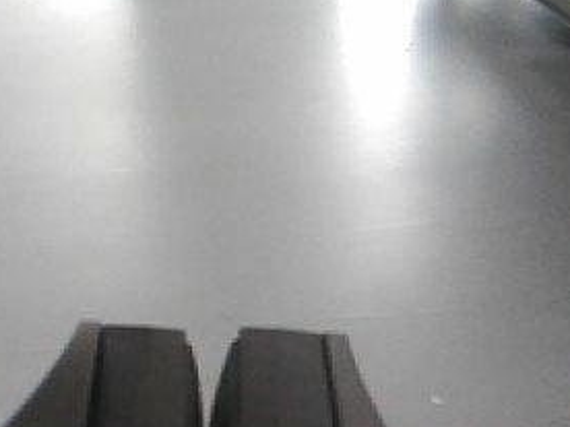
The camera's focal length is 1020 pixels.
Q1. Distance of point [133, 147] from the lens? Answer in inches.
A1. I'd say 88.5 inches.

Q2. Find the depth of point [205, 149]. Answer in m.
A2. 2.230 meters from the camera.

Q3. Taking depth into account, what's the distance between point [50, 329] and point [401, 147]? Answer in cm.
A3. Roughly 90.8 centimeters.

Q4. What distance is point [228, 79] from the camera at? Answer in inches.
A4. Somewhere near 101.0 inches.

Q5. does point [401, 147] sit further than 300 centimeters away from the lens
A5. Nope

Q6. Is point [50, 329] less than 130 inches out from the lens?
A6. Yep

